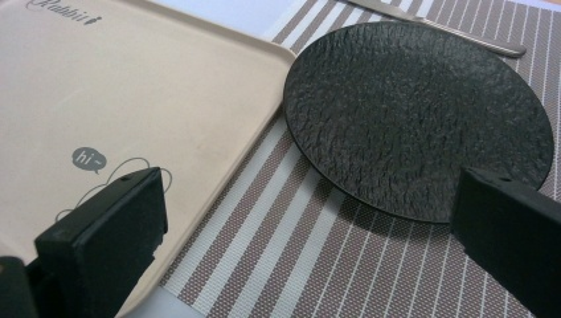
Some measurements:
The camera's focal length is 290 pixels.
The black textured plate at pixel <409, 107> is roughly 21.0 cm across.
